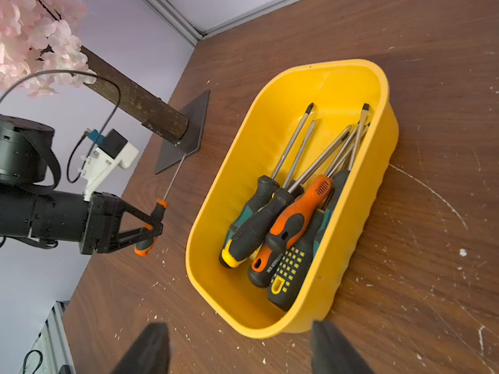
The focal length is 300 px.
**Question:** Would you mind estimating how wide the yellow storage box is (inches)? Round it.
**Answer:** 7 inches

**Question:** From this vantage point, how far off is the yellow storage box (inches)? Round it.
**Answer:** 12 inches

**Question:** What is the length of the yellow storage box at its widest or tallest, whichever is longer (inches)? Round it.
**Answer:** 10 inches

